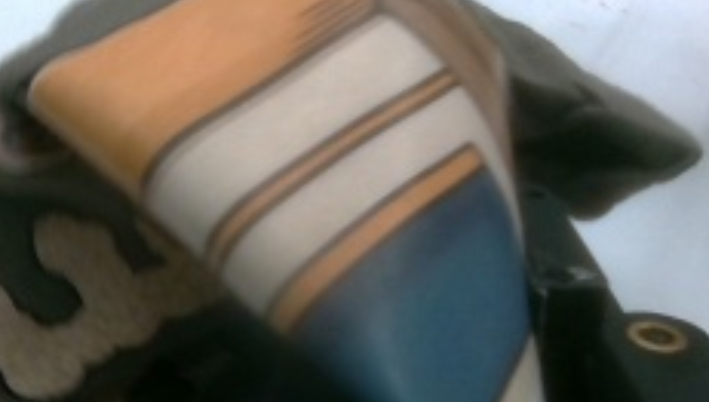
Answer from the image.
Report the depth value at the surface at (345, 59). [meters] about 0.069 meters
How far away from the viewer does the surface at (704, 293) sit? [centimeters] about 20.6 centimeters
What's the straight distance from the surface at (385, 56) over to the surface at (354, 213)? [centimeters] about 1.8 centimeters
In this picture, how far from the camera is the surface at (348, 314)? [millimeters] about 62 millimeters
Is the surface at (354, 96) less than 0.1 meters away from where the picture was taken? yes
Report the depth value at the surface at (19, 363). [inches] about 3.3 inches
